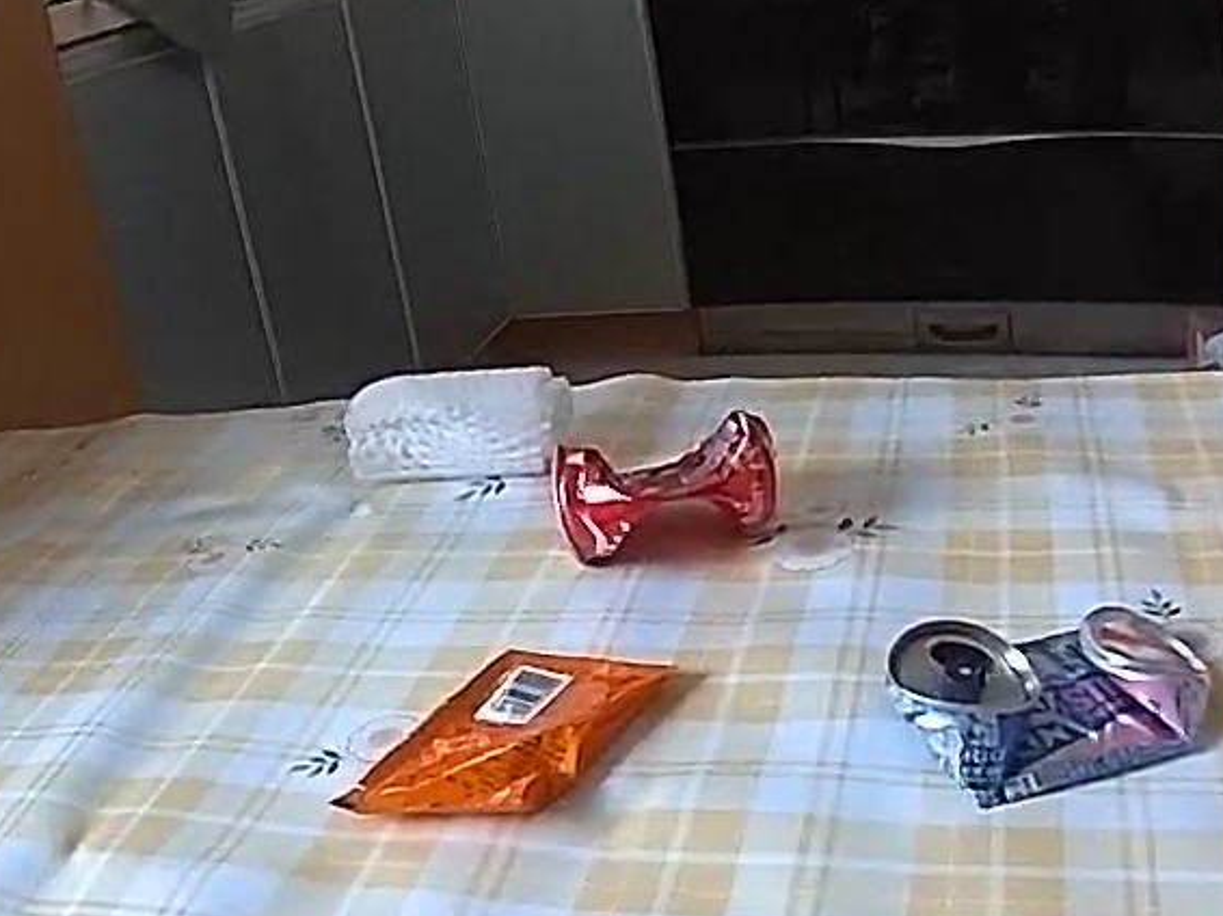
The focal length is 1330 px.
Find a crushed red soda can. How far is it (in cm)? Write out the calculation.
Location: (731, 480)
Edge pixels: (557, 507), (778, 470)
Span in pixels = sqrt((778 - 557)^2 + (507 - 470)^2) = 224 px
Actual span ≈ 9.7 cm
Depth = focal length * actual span / span in pixels = 1330 * 9.7 / 224 = 57.6 cm
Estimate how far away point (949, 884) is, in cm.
39.5
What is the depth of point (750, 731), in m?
0.482
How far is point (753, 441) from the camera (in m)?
0.571
